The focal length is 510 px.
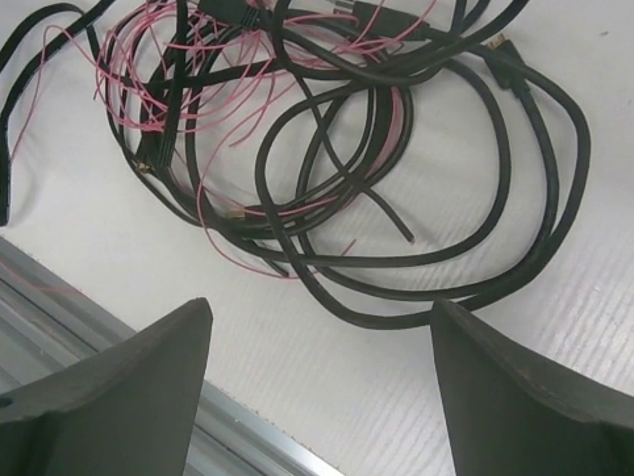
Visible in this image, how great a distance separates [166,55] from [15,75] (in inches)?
5.33

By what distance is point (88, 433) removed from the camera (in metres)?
0.075

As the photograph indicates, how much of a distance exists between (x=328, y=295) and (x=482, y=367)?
17.7 centimetres

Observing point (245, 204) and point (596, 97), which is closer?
point (596, 97)

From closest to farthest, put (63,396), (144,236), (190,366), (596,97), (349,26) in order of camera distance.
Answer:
(63,396) → (190,366) → (596,97) → (349,26) → (144,236)

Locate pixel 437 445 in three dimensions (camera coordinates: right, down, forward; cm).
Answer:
(6.2, 10.6, 25.8)

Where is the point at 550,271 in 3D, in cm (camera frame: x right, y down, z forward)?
(11.5, 1.6, 24.8)

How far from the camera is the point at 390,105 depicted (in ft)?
0.893

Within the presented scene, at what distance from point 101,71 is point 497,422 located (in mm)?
337

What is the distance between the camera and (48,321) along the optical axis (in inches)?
13.59

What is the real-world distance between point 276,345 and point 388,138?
0.429 feet

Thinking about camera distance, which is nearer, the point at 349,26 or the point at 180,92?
the point at 349,26

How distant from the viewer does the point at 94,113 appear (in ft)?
1.136

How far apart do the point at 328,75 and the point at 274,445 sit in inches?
8.06

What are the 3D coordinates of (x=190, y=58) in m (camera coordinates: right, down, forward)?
(-0.077, -0.110, 0.315)

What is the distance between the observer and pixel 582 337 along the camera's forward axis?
0.241 meters

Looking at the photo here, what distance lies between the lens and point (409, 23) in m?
0.259

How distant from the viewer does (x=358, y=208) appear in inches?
11.12

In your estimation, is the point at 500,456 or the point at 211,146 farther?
the point at 211,146

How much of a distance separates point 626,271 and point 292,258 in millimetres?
164

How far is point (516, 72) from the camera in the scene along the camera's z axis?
253 mm

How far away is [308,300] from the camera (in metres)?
0.287

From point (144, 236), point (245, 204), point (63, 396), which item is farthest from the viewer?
point (144, 236)
